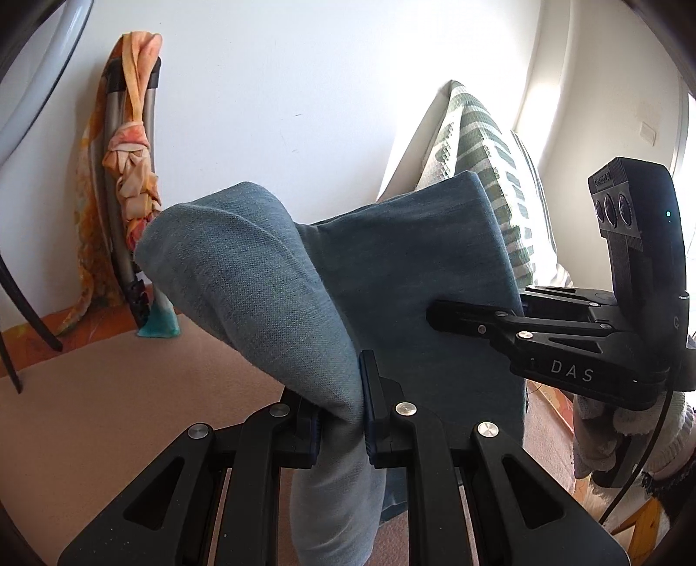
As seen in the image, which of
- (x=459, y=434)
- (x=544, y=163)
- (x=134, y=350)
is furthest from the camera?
(x=544, y=163)

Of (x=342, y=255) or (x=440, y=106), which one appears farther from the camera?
(x=440, y=106)

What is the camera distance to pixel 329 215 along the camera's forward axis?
0.490 metres

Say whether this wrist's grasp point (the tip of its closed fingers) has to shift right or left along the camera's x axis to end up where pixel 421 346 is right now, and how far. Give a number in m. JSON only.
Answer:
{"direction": "right", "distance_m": 0.048}

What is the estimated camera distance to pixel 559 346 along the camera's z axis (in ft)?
0.255

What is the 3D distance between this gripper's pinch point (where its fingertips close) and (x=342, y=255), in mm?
71

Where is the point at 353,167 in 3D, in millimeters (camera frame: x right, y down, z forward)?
(20, -218, 448)

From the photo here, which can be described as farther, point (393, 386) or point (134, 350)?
point (134, 350)

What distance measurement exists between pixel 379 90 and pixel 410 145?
15.8cm

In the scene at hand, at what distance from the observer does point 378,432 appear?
0.071 metres

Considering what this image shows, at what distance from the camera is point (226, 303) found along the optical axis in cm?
7.8

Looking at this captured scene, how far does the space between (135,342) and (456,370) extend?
327 millimetres

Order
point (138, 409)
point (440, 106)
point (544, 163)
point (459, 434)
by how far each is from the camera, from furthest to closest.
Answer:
point (544, 163) > point (440, 106) > point (138, 409) > point (459, 434)

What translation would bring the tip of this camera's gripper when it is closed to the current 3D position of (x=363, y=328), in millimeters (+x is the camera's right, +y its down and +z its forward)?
(13, -11, 32)

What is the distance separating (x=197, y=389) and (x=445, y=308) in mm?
240

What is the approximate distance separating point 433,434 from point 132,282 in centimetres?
30.2

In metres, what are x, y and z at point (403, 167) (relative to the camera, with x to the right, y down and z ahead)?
(0.130, -0.260, 0.526)

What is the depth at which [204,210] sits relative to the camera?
0.275 feet

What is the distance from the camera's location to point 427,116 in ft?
1.524

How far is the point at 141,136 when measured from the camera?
0.488 feet

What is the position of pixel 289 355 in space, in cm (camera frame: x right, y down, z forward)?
(-1.6, 2.1, 8.0)

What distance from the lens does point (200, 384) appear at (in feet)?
0.773

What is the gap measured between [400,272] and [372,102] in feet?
1.206

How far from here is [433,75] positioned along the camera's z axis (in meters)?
0.395

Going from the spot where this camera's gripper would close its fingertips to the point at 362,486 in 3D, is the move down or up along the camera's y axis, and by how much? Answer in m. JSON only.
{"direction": "down", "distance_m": 0.050}

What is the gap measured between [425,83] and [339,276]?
0.490 metres

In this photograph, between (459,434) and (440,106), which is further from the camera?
(440,106)
